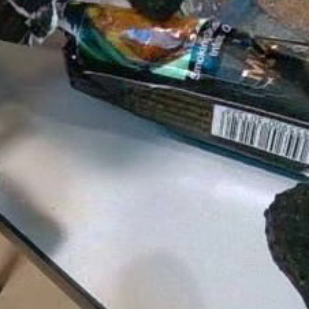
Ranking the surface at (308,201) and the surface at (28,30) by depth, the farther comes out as the surface at (28,30).
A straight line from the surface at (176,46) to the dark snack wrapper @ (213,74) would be 1.5 cm long.
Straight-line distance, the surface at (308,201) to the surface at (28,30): 12.4 cm.
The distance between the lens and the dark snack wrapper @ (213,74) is 16.5 cm.
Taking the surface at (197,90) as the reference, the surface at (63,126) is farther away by 2.7 cm.
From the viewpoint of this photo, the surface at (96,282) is 14.9 cm away.
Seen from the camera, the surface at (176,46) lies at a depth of 16.8 cm.
